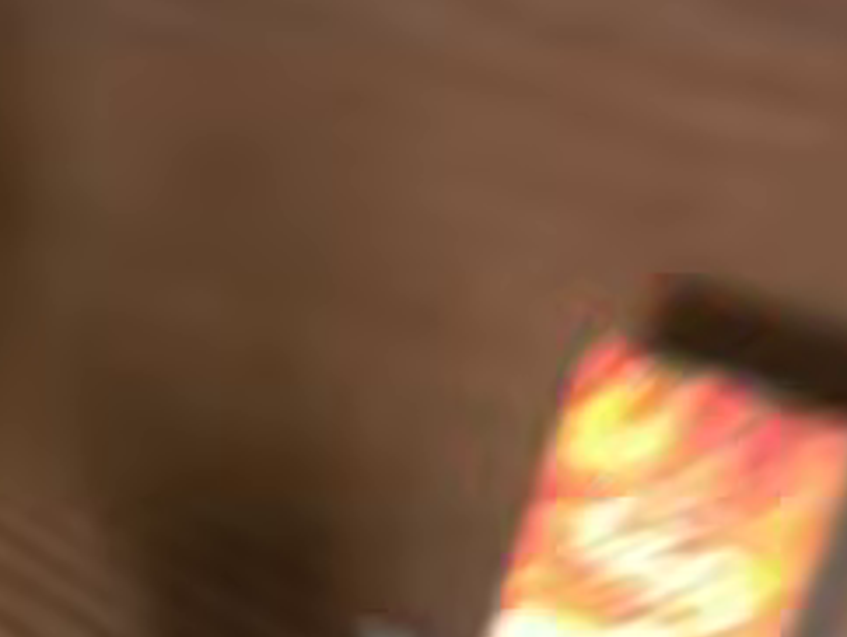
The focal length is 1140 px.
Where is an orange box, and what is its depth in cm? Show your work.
Position in the image: (701, 470)
Opposite edges: (519, 533), (796, 634)
Span in the image = √((796 - 519)² + (634 - 533)²) = 295 px
Real span ≈ 5.4 cm
Distance = focal length × real span / span in the image = 1140 × 5.4 / 295 = 20.9 cm
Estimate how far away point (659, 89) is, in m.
0.231
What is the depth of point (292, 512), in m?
0.273
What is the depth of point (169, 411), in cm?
29.4
